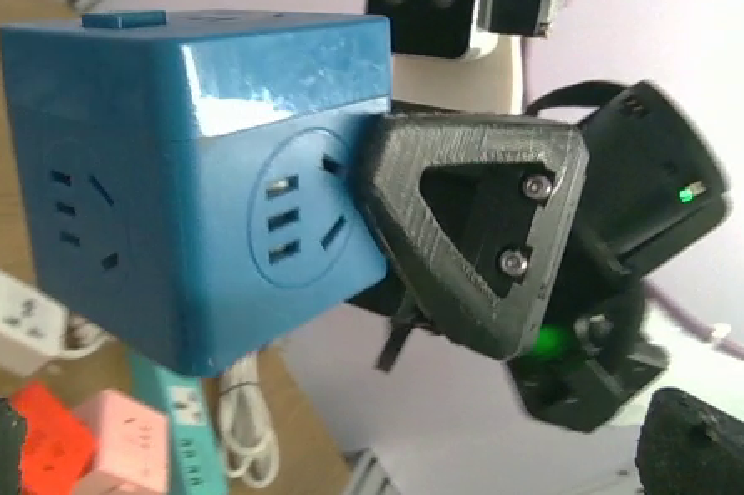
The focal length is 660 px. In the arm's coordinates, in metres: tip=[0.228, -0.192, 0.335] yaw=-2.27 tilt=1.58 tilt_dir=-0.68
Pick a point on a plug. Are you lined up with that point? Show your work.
Plug: at (61, 445)
Spot straight below the gripper: below the picture
Offset right in the picture ≈ 0.075 m
Offset up in the picture ≈ 0.216 m
Picture right, in the arm's axes = (cos(yaw), sin(yaw)) = (cos(-2.27), sin(-2.27)) = (-0.644, -0.765)
Picture up, in the arm's axes = (-sin(yaw), cos(yaw)) = (0.765, -0.644)
Move = offset right * picture right + offset up * picture up = 0.075 * (-0.644, -0.765) + 0.216 * (0.765, -0.644) = (0.117, -0.196) m
New position = tip + move = (0.228, -0.192) + (0.117, -0.196) = (0.345, -0.388) m
Distance to move = sqrt(0.117^2 + (-0.196)^2) = 0.228 m
Lined up (within 0.02 m)? 0.228 >= 0.02, so no
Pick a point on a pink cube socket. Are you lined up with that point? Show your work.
Pink cube socket: at (127, 479)
Spot straight below the gripper: below the picture
Offset right in the picture ≈ 0.128 m
Offset up in the picture ≈ 0.230 m
Picture right, in the arm's axes = (cos(yaw), sin(yaw)) = (cos(-2.27), sin(-2.27)) = (-0.644, -0.765)
Picture up, in the arm's axes = (-sin(yaw), cos(yaw)) = (0.765, -0.644)
Move = offset right * picture right + offset up * picture up = 0.128 * (-0.644, -0.765) + 0.230 * (0.765, -0.644) = (0.094, -0.246) m
New position = tip + move = (0.228, -0.192) + (0.094, -0.246) = (0.322, -0.438) m
Distance to move = sqrt(0.094^2 + (-0.246)^2) = 0.263 m
Lined up (within 0.02 m)? 0.263 >= 0.02, so no
